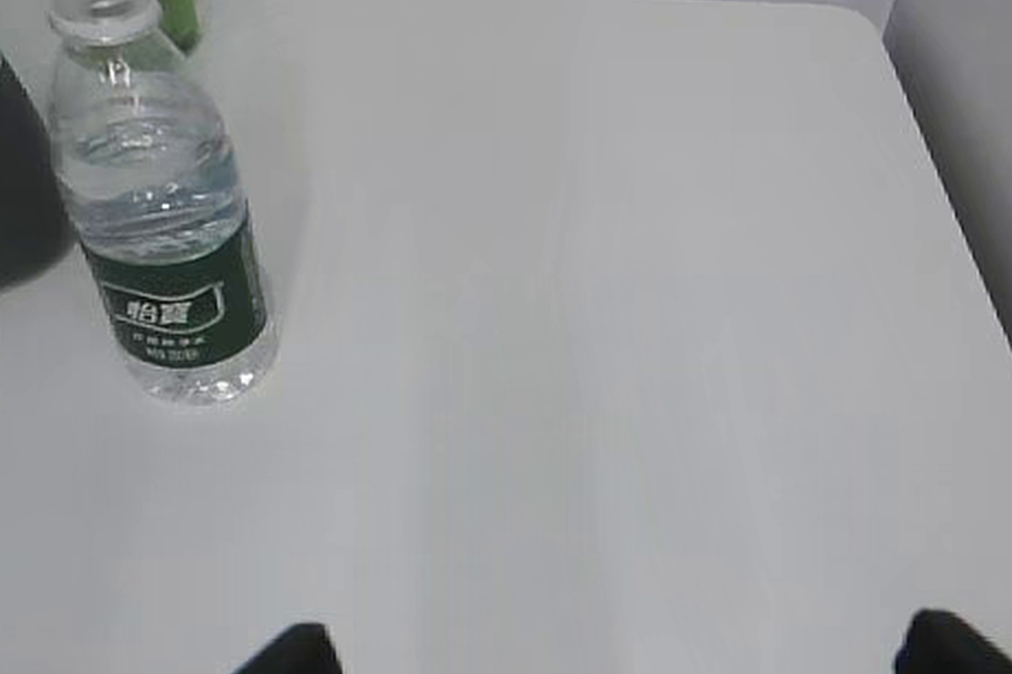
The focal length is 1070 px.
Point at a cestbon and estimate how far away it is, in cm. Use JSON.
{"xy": [156, 205], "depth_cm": 34.6}
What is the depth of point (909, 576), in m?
0.392
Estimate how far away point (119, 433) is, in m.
0.410
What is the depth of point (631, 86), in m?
0.592
